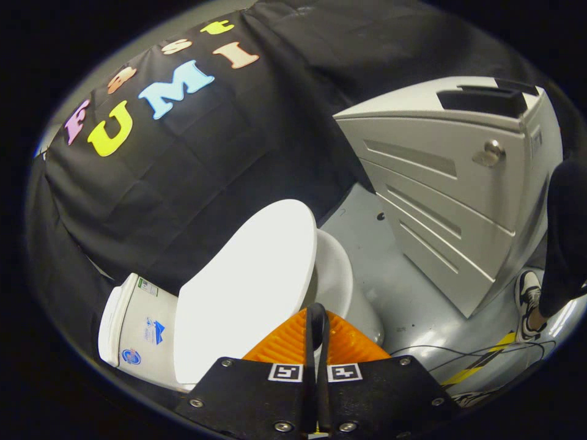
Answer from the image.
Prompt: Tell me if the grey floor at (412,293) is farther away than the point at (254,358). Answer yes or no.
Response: yes

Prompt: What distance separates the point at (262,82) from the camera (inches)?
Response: 31.3 in

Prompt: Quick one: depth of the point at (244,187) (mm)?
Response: 964 mm

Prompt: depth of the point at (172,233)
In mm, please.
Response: 907 mm

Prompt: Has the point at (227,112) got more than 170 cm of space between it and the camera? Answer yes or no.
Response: no

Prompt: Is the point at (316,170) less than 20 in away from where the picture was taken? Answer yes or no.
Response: no

